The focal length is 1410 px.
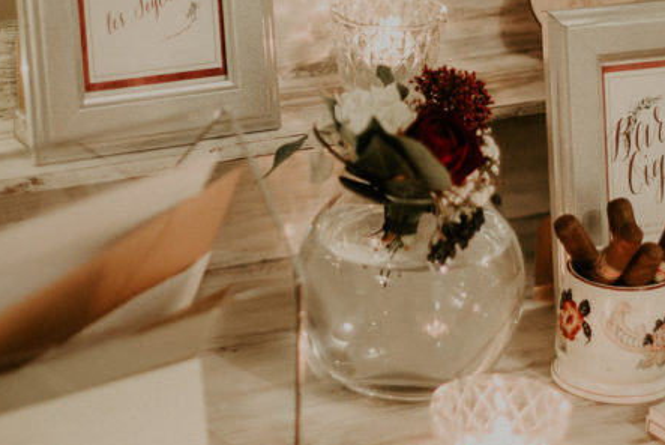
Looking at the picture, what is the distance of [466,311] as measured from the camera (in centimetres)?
116

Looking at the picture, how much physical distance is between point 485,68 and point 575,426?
38cm

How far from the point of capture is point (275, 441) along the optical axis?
1138 millimetres

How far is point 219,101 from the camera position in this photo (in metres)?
1.21

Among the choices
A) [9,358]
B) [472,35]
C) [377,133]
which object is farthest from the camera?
[472,35]

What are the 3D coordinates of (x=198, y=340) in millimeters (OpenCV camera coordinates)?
(-94, 83, 1009)

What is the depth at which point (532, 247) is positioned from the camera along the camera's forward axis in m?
1.55

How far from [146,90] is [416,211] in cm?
25

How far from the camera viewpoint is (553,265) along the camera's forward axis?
1.34 m

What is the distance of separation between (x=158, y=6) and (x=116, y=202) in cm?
22

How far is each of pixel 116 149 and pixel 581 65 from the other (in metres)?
0.41

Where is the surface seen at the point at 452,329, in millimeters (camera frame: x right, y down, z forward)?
(99, 88, 1167)

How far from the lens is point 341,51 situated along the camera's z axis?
1283 millimetres

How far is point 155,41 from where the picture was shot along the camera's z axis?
46.5 inches

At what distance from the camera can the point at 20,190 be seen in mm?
1138

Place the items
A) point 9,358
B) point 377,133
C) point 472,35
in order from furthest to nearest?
point 472,35 → point 377,133 → point 9,358

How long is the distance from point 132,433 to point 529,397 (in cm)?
31

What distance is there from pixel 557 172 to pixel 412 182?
201mm

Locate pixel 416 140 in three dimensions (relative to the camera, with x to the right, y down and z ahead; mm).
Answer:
(65, -63, 1089)

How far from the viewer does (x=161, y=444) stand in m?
1.01

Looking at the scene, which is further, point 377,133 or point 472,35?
point 472,35

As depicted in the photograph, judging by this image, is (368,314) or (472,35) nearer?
(368,314)
